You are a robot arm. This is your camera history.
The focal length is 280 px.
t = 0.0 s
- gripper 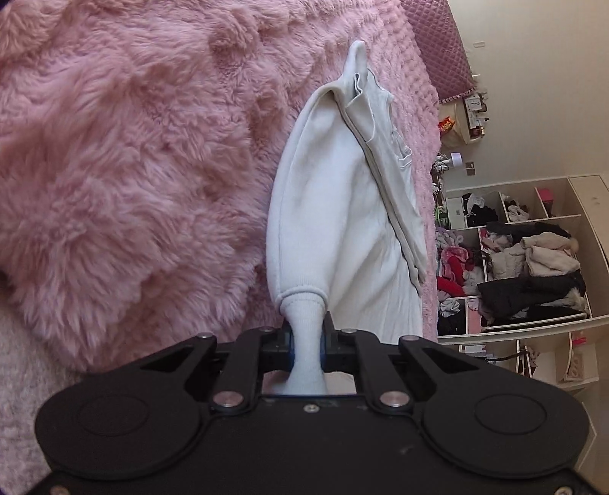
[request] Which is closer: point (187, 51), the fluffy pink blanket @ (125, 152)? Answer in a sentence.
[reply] When point (187, 51) and the fluffy pink blanket @ (125, 152) are compared by distance to the camera, the closer is the fluffy pink blanket @ (125, 152).
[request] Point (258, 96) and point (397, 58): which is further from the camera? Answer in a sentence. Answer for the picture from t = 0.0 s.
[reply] Of point (258, 96) and point (397, 58), the more remote from the camera is point (397, 58).
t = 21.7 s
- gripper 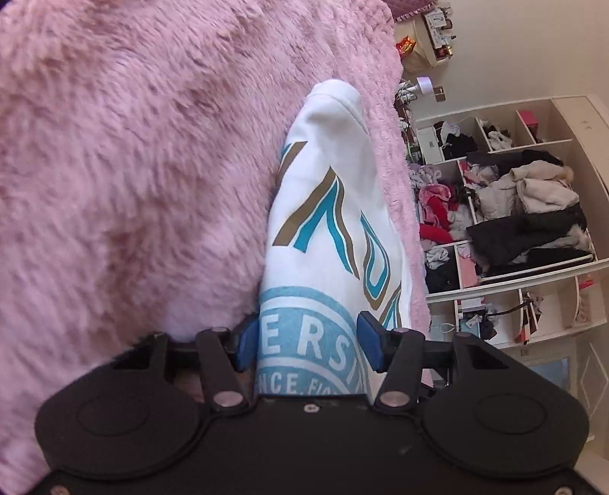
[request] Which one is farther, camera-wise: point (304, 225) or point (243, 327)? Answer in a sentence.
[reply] Ranking point (304, 225) and point (243, 327) by depth, the farther comes out as point (304, 225).
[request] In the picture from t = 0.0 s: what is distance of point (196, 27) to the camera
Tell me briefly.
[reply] Along the camera's viewing axis, point (196, 27) is 10.8 centimeters out.
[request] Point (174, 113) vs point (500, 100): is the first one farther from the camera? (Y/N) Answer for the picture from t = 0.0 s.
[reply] N
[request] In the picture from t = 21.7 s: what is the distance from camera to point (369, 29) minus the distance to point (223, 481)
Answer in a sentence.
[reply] The camera's distance to point (369, 29) is greater than its distance to point (223, 481) by 89.2 centimeters.
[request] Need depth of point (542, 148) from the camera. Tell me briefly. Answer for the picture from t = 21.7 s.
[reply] The range from the camera to point (542, 148) is 174.0 centimeters.
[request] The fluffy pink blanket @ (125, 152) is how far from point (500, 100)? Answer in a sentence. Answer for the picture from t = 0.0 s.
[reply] Between point (500, 100) and the fluffy pink blanket @ (125, 152), the distance is 274.6 centimeters.
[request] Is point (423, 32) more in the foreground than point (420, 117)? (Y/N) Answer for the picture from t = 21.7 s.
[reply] Y
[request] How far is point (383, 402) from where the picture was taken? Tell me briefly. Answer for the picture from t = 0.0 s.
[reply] The z-distance from the camera to point (383, 402) is 5.8 centimeters.
